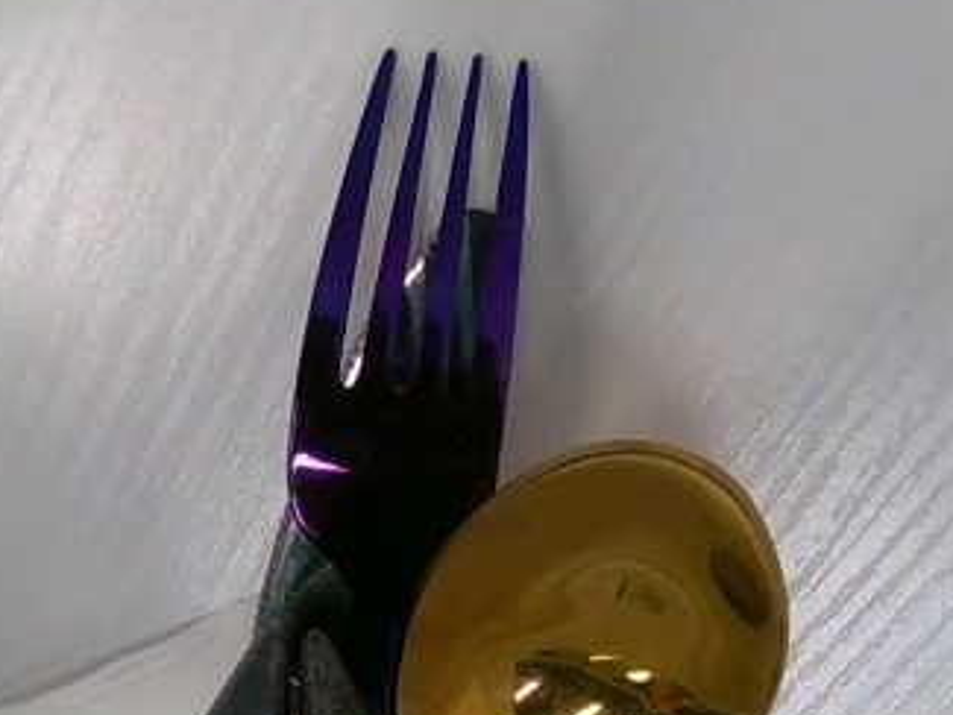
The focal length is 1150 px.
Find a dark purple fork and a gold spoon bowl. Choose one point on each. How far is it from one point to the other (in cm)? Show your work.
Dark purple fork: at (397, 446), depth ≈ 13.4 cm
Gold spoon bowl: at (596, 637), depth ≈ 13.0 cm
Gap across the image ≈ 3.1 cm
Depth gap = 13.4 - 13.0 = 0.4 cm
Total distance = sqrt(gap across the image^2 + depth gap^2) = sqrt(3.1^2 + 0.4^2) = 3.1 cm
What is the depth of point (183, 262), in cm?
14.1
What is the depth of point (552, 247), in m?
0.130
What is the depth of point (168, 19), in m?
0.132
